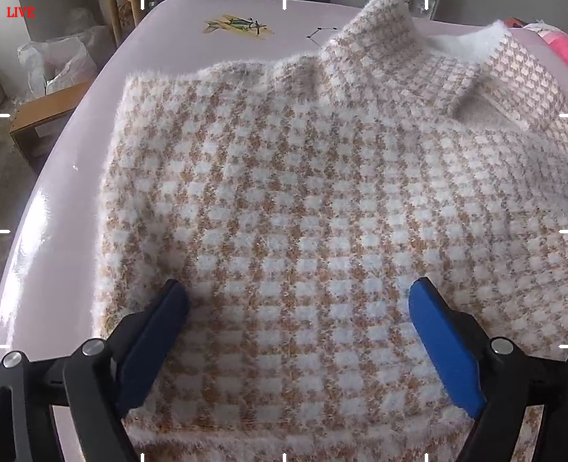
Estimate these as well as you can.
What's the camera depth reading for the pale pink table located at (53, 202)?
15.2 centimetres.
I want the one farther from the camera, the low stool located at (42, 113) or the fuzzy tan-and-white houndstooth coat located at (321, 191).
The low stool.
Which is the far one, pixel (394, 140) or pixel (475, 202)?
Pixel (394, 140).
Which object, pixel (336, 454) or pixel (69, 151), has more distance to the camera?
Pixel (69, 151).
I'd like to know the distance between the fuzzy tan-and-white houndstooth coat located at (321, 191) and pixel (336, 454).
11.7 centimetres.
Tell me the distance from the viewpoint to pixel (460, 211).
14.1 centimetres.
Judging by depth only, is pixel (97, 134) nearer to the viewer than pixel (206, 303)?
No.
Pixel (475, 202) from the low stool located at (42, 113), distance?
94.1 centimetres.
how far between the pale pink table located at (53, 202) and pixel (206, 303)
11.8 centimetres.
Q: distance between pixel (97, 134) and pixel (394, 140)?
19.3 centimetres.
